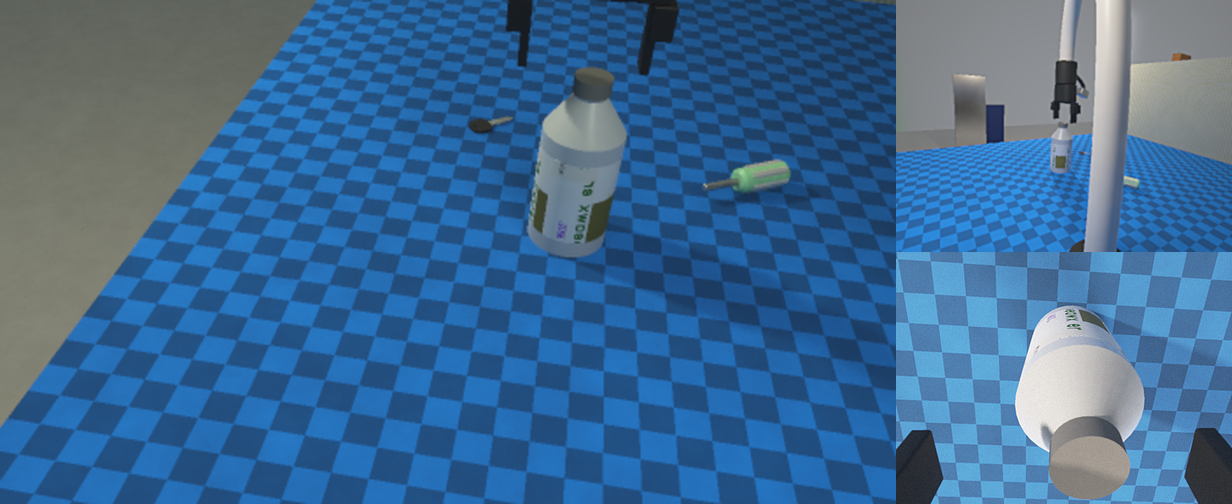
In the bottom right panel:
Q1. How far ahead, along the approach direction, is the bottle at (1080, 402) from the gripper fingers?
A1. 1.0 in

